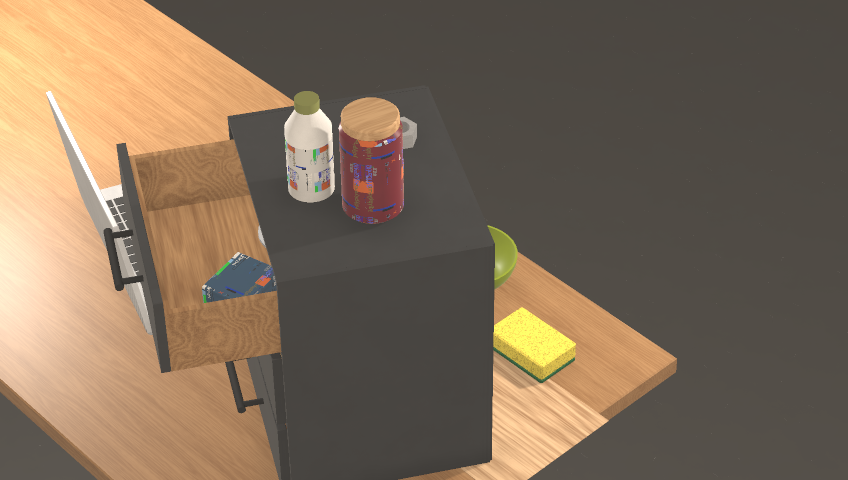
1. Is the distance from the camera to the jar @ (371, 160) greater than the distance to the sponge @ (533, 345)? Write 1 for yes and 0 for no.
0
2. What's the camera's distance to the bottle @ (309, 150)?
about 2.53m
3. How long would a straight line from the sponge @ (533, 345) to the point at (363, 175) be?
about 0.49m
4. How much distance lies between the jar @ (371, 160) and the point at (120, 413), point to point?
about 0.59m
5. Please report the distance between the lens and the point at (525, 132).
about 4.67m
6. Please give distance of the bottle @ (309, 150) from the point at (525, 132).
about 2.18m
